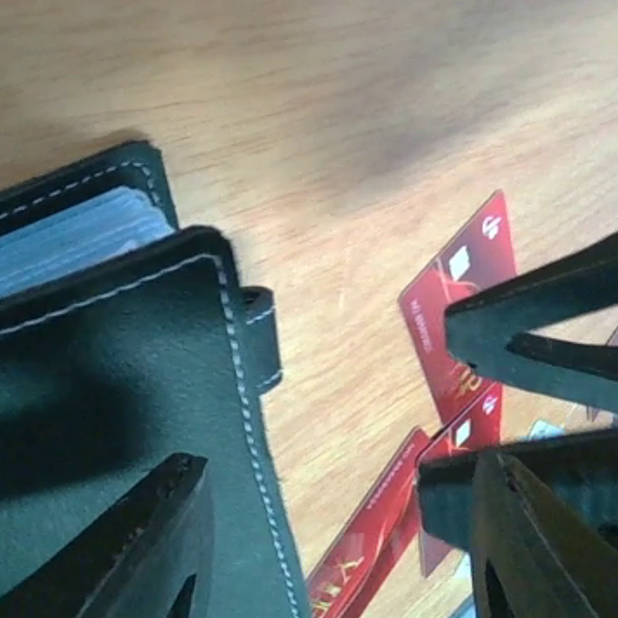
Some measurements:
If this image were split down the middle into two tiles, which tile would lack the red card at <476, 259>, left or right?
left
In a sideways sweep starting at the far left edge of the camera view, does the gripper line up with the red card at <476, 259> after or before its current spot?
after
